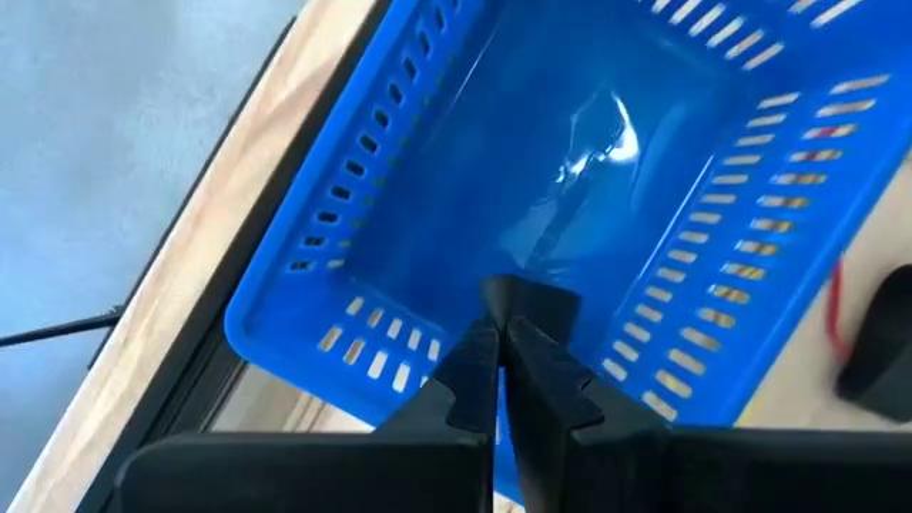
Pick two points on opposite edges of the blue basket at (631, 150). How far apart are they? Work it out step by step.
True size ≈ 13.0 cm
Edge pixels: (278, 212), (867, 212)
Apparent size = 867 − 278 = 589 px
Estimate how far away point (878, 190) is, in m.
0.10
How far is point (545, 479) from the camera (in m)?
0.07
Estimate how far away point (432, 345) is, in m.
0.15
